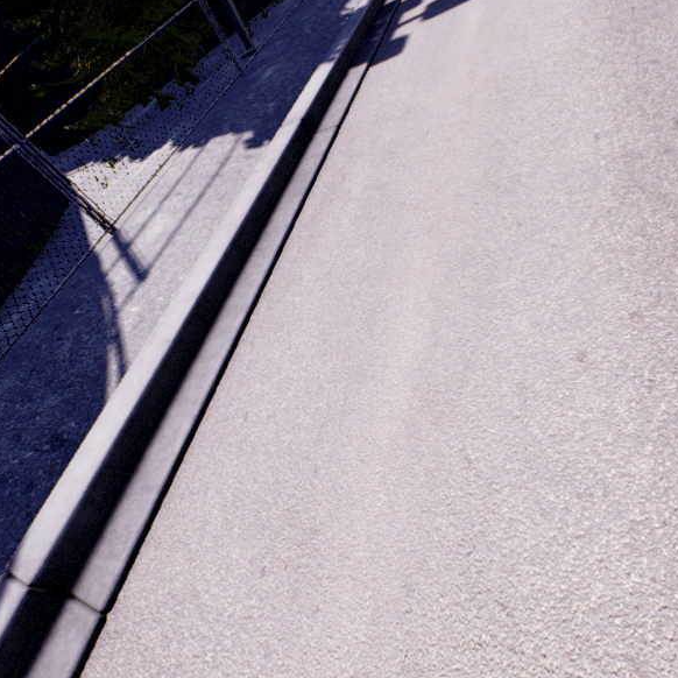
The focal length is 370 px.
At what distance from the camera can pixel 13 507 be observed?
312 centimetres

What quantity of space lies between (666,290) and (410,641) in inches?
75.4

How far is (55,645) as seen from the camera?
1.99 metres

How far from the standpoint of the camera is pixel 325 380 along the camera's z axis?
2.37 meters

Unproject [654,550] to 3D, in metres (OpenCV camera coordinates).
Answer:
(1.08, 0.73, 1.30)

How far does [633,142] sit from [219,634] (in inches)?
144

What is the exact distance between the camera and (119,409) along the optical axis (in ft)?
8.68

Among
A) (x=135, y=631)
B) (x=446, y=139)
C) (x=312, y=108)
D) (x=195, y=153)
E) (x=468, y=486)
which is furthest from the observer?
(x=195, y=153)

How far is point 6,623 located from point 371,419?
7.43ft

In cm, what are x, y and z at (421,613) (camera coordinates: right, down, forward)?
(32, 108, 146)

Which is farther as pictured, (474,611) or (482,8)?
(482,8)

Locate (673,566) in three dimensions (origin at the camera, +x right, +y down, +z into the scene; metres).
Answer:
(1.11, 0.76, 1.26)

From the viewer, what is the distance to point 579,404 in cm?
167

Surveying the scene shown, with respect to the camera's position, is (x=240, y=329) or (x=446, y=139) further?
(x=446, y=139)

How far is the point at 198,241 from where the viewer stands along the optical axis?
4836mm

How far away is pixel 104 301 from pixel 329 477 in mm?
4161

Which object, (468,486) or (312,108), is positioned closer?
(468,486)

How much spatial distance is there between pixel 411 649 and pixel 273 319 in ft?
7.22

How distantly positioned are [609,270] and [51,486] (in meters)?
4.40

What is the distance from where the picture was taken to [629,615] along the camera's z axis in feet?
4.05

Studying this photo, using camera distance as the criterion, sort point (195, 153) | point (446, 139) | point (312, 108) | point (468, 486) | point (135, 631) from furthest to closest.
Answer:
1. point (195, 153)
2. point (312, 108)
3. point (446, 139)
4. point (135, 631)
5. point (468, 486)

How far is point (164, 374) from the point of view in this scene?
112 inches

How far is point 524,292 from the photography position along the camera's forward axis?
6.96ft
